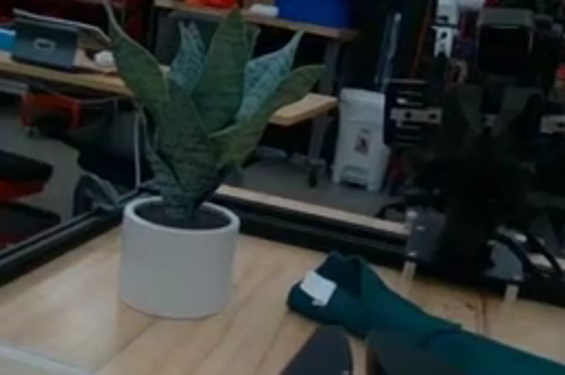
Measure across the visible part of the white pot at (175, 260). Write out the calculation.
Actual size ≈ 8.9 cm
Edges: (123, 252), (231, 267)
Size in the image = √((231 - 123)² + (267 - 252)²) = 109 px
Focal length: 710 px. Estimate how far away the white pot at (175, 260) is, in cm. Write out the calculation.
Distance from the camera = focal length × actual size / size in the image = 710 × 8.9 / 109 = 58.0 cm
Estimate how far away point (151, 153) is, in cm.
56.8
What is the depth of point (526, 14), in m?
0.57
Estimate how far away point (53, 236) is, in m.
0.68
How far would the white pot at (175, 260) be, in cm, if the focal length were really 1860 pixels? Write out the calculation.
Distance from the camera = focal length × actual size / size in the image = 1860 × 8.9 / 109 = 151.9 cm
